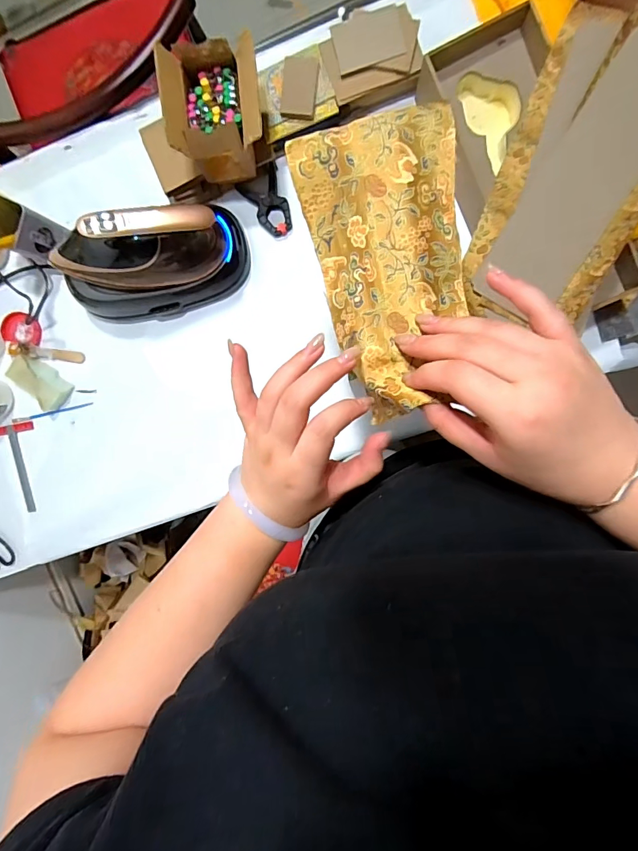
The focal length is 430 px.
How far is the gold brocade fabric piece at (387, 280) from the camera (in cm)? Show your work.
Edges: (352, 121), (431, 402)
Physical span ≈ 21.0 cm
Apparent span = √((431 − 352)² + (402 − 121)²) = 292 px
Depth = focal length × physical span ÷ apparent span = 430 × 21.0 ÷ 292 = 30.9 cm
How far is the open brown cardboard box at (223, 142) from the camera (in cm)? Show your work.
Edges: (206, 41), (228, 184)
Physical span ≈ 21.0 cm
Apparent span = √((228 − 206)² + (184 − 41)²) = 145 px
Depth = focal length × physical span ÷ apparent span = 430 × 21.0 ÷ 145 = 62.3 cm
